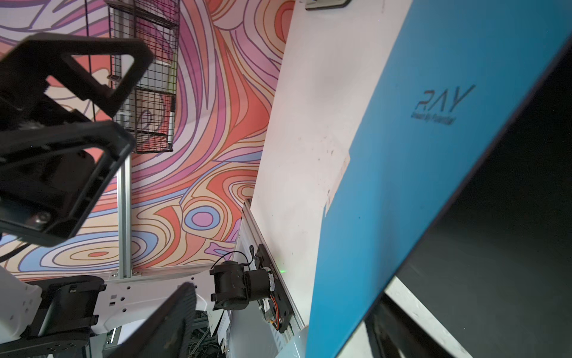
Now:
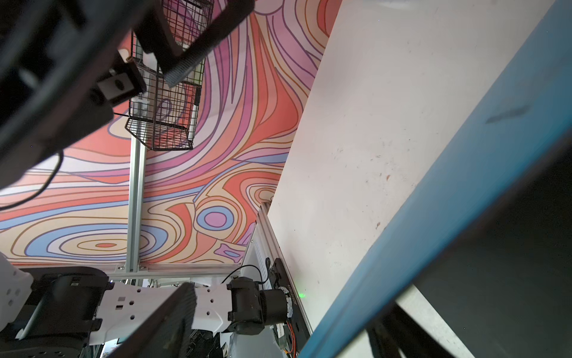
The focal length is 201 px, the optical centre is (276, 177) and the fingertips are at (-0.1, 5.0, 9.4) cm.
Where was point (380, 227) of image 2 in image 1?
[331, 193]
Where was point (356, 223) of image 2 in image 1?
[315, 196]
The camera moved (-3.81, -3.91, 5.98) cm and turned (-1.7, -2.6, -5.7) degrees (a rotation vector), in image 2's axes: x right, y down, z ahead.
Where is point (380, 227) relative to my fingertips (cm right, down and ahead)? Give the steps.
In image 1: (331, 193)
Lens distortion: small
Corrected for the turn = (331, 193) rotated by (1.7, 2.6, 5.7) degrees = (339, 193)
Disparity in x = 339 - 380 = -41 px
Pixels from centre = 339 - 276 = 63 px
Depth = (focal length * move right - pixels from centre * move ahead) / disparity = (201 * (-3.81) - 63 * 5.98) / (-41) = (-765.81 - 376.74) / (-41) = -1142.55 / (-41) = 27.9 cm
Right of the camera ≈ 14.6 cm
Down from the camera ≈ 6.4 cm
From the fingertips = (right, down, depth) - fingertips = (14.6, 6.4, 27.9) - (-0.1, 5.0, 9.4) = (14.7, 1.4, 18.5) cm
Would the fingertips close on that exact spot? no
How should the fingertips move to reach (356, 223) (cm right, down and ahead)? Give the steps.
In image 1: (315, 196)
Lens distortion: small
Corrected for the turn = (315, 196) rotated by (1.7, 2.6, 5.7) degrees = (323, 194)
Disparity in x = 323 - 356 = -33 px
Pixels from centre = 323 - 276 = 47 px
Depth = (focal length * move right - pixels from centre * move ahead) / disparity = (201 * (-3.81) - 47 * 5.98) / (-33) = (-765.81 - 281.06) / (-33) = -1046.87 / (-33) = 31.7 cm
Right of the camera ≈ 12.7 cm
Down from the camera ≈ 6.8 cm
From the fingertips = (right, down, depth) - fingertips = (12.7, 6.8, 31.7) - (-0.1, 5.0, 9.4) = (12.8, 1.8, 22.3) cm
Would the fingertips close on that exact spot? no
